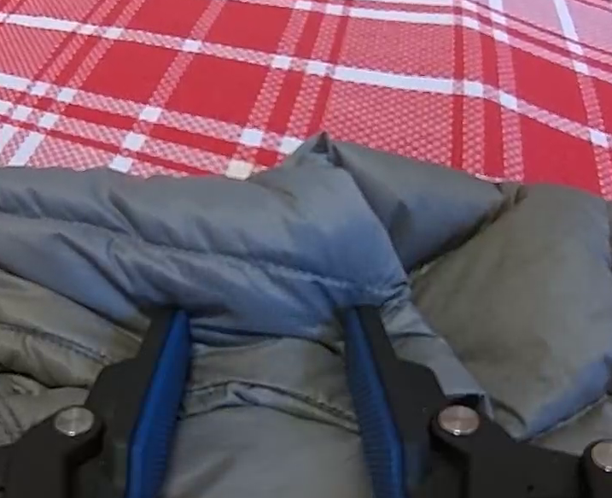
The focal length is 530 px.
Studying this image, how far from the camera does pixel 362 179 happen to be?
0.128 m

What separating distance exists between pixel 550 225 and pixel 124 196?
0.331 feet

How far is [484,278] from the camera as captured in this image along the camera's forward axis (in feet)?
0.381

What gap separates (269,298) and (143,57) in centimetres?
12.2

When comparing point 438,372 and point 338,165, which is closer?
point 438,372

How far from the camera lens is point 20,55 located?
0.185m

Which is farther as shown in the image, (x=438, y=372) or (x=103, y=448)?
(x=438, y=372)

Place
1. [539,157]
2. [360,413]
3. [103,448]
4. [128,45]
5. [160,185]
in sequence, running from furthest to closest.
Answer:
[128,45] → [539,157] → [160,185] → [360,413] → [103,448]

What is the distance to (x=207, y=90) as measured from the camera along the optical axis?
6.78 inches

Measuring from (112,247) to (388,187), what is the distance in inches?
2.63

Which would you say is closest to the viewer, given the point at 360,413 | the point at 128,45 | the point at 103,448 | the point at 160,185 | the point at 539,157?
the point at 103,448

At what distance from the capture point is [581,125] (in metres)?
0.168

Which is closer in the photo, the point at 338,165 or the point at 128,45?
the point at 338,165

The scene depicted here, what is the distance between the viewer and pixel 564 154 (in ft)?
0.522

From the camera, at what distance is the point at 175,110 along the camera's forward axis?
0.166 metres

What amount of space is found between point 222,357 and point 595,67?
0.187 meters

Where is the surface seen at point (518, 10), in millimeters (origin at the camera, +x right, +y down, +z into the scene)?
(99, -105, 208)

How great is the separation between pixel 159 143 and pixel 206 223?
2.28 inches

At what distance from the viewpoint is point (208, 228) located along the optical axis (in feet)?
0.369

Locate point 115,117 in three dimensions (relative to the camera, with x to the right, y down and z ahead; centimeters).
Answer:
(-6.4, -4.4, 16.5)

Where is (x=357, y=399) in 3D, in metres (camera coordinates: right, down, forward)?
(0.010, 0.030, 0.101)

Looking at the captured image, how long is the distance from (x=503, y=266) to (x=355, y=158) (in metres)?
0.045

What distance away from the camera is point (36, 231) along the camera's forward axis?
0.113 m
